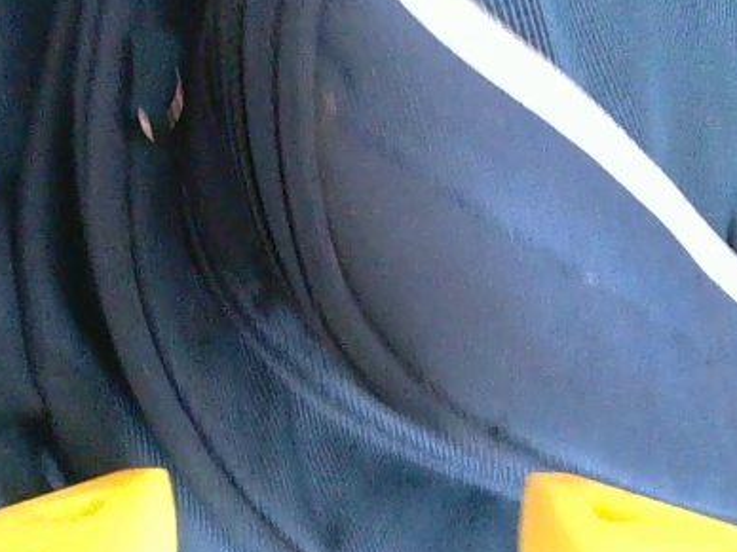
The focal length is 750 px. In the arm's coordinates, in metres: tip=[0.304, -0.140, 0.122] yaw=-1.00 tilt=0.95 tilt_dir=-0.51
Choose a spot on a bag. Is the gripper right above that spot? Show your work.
Bag: pixel (61, 165)
Going straight down, the gripper lands at: (219, 460)
Gap right in the image ≈ -0.016 m
Gap up in the image ≈ 0.042 m
Image right, in the arm's axes = (cos(yaw), sin(yaw)) = (cos(-1.00), sin(-1.00)) = (0.540, -0.841)
Image up, in the arm's axes = (-sin(yaw), cos(yaw)) = (0.841, 0.540)
Move = gap right · image right + gap up · image up = -0.016 · (0.540, -0.841) + 0.042 · (0.841, 0.540) = (0.027, 0.036) m
New position = tip + move = (0.304, -0.140) + (0.027, 0.036) = (0.331, -0.104) m
Length of the move = √(0.027² + 0.036²) = 0.045 m
Lined up (within 0.02 m)? 0.045 ≥ 0.02, so no
